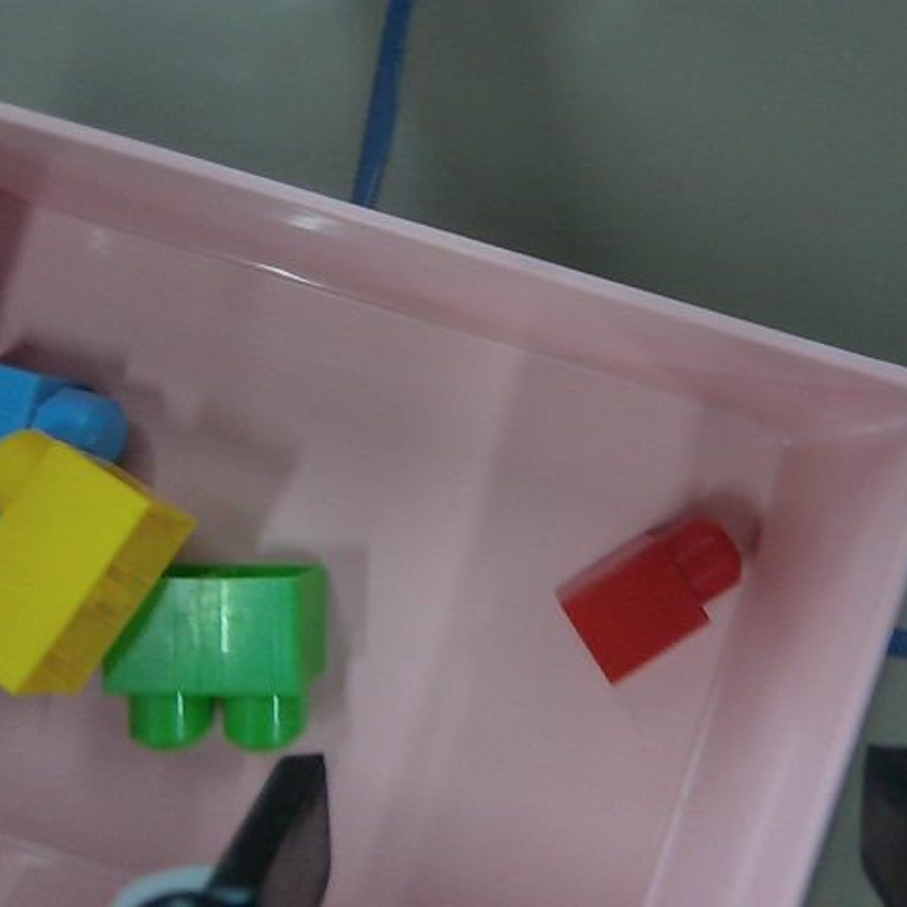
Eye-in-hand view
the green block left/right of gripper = Left.
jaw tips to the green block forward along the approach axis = 112 millimetres.
